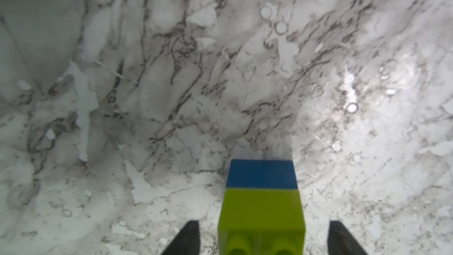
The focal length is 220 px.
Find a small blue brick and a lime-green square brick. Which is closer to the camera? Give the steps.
Small blue brick: pixel (251, 174), depth ≈ 10.1 cm
Lime-green square brick: pixel (262, 225), depth ≈ 7.8 cm
Depths: 7.8 < 10.1
Closer: lime-green square brick
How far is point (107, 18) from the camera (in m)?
0.09
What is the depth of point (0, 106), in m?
0.10
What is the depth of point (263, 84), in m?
0.10
